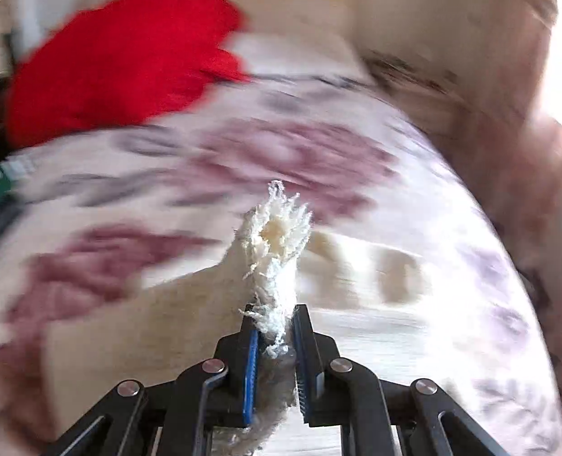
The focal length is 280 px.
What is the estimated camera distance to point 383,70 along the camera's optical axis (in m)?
1.311

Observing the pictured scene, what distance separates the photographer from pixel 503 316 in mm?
372

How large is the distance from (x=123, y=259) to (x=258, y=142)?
412mm

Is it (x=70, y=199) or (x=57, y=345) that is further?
(x=70, y=199)

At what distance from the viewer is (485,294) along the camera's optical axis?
0.401 metres

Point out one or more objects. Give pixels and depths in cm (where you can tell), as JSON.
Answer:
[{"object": "red garment", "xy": [122, 58], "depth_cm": 64.4}, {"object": "cream sweater", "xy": [276, 239]}]

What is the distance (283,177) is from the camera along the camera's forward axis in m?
0.555

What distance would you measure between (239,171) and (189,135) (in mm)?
212

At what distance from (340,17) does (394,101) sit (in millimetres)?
537

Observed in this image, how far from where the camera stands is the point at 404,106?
1243 mm

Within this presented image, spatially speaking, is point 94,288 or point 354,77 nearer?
point 94,288

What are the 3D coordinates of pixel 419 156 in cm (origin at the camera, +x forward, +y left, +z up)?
(68.0, -38.3, 20.1)

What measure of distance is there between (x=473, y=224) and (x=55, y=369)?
803 mm

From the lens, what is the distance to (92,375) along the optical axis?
25.2 centimetres

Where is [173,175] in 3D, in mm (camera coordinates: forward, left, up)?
(537, 221, 111)

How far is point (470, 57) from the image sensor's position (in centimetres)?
107.9

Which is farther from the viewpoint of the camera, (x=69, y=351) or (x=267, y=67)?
(x=267, y=67)

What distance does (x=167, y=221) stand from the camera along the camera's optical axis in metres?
0.449
